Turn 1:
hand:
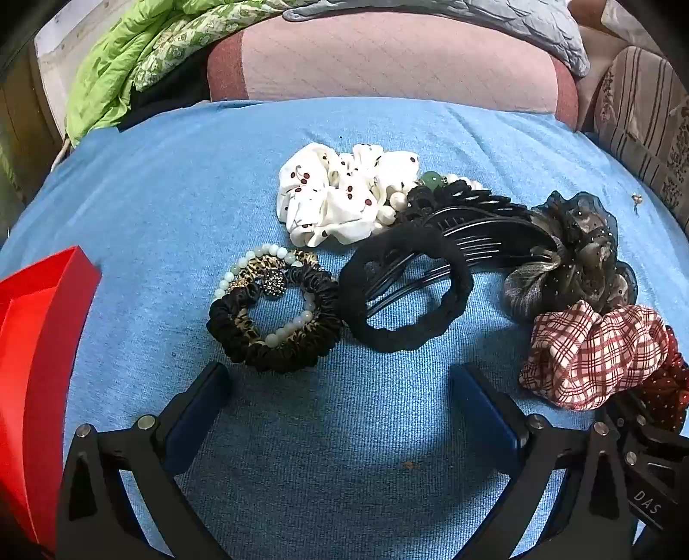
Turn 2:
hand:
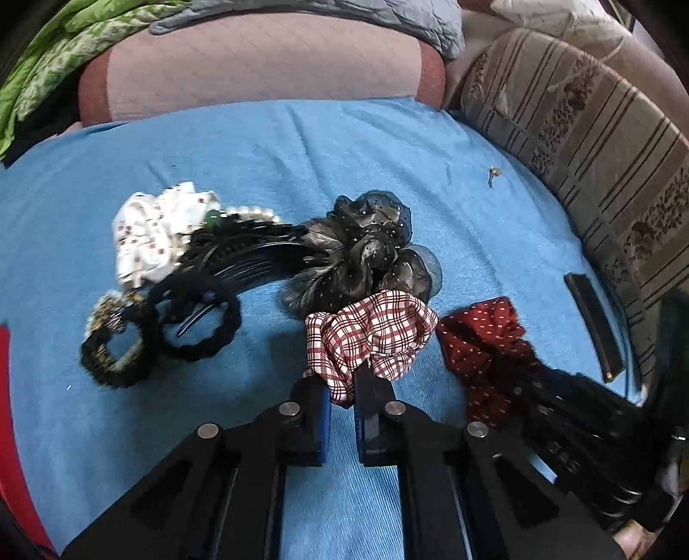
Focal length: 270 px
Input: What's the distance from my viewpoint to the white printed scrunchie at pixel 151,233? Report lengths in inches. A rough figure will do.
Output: About 5 inches
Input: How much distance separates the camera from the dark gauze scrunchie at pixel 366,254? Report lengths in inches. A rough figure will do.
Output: About 5 inches
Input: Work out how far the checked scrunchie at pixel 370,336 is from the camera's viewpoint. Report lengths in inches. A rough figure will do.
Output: About 5 inches
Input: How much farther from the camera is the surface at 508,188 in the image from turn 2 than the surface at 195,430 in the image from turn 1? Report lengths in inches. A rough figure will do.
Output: 11 inches
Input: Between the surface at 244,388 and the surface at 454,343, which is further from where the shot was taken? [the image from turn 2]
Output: The surface at 454,343
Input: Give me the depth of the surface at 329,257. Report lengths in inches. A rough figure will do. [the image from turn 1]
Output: About 6 inches
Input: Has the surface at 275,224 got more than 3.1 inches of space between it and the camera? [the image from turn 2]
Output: Yes
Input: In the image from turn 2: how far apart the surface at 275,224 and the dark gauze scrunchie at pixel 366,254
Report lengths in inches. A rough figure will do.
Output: About 2 inches
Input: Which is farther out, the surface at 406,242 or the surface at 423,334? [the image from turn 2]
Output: The surface at 406,242
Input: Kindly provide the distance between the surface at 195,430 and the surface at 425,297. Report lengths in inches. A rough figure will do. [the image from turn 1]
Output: About 5 inches
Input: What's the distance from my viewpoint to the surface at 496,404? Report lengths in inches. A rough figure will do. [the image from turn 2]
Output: About 5 inches
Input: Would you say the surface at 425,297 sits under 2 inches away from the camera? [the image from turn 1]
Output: No
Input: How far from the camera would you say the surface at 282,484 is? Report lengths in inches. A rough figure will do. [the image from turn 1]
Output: About 3 inches
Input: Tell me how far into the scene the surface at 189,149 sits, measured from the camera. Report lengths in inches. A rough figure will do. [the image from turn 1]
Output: About 10 inches
